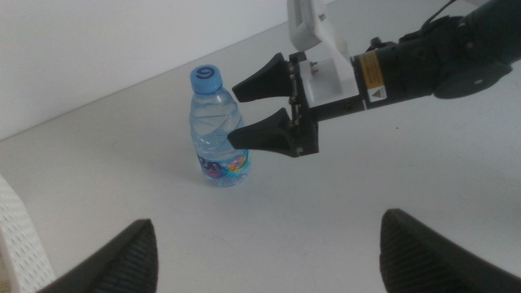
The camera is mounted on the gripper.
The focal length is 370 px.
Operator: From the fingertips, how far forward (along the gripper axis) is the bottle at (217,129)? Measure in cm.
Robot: 29.7 cm
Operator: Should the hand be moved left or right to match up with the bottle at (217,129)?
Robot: left
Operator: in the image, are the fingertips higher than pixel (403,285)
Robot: yes
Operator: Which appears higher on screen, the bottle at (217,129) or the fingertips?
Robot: the bottle at (217,129)
